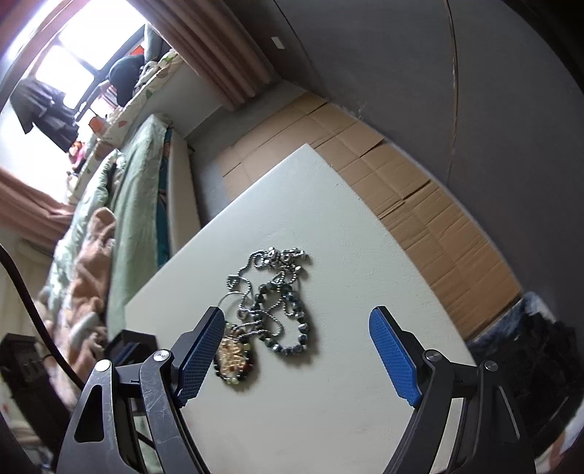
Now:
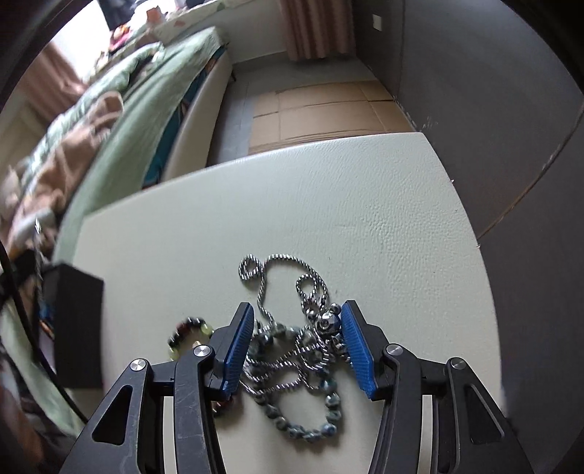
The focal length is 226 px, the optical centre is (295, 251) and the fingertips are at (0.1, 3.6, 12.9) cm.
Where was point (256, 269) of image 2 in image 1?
[235, 279]
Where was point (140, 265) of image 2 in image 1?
[174, 314]
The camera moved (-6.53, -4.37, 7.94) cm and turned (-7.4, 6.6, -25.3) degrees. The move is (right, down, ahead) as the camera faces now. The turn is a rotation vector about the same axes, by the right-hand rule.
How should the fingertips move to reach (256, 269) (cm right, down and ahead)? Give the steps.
In image 1: (235, 279)
Lens distortion: small
With the camera's turn undone = (235, 279) rotated by (7.4, -6.6, 25.3) degrees = (207, 216)
Disparity in y = 216 - 269 = -53 px
Pixels from centre = 216 - 251 = -35 px
Depth = (focal length * move down - pixels from centre * move ahead) / disparity = (226 * (-4.37) - (-35) * 7.94) / (-53) = (-987.62 - (-277.9)) / (-53) = -709.72 / (-53) = 13.4 cm
Right of the camera = (x - centre x) * depth / focal length = (256 - 295) * 13.4 / 226 = -2.3 cm
Down from the camera = (y - centre y) * depth / focal length = (269 - 251) * 13.4 / 226 = 1.1 cm
From the fingertips = (right, down, depth) - fingertips = (-2.3, 1.1, 13.4) - (0.1, 3.6, 12.9) = (-2.4, -2.5, 0.5) cm
Would closing now pinch that exact spot? no
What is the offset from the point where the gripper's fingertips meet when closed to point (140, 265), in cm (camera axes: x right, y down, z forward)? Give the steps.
In image 1: (174, 314)
Lens distortion: large, but it mostly cancels out here
With the camera's turn undone = (174, 314) rotated by (7.4, -6.6, 25.3) degrees = (130, 221)
Disparity in y = 221 - 265 = -44 px
Pixels from centre = 221 - 251 = -30 px
Depth = (focal length * move down - pixels from centre * move ahead) / disparity = (226 * (-4.37) - (-30) * 7.94) / (-44) = (-987.62 - (-238.2)) / (-44) = -749.42 / (-44) = 17.0 cm
Right of the camera: about -14.2 cm
Down from the camera: about 1.3 cm
From the fingertips = (right, down, depth) - fingertips = (-14.2, 1.3, 17.0) - (0.1, 3.6, 12.9) = (-14.3, -2.3, 4.1) cm
Would closing now pinch that exact spot? no
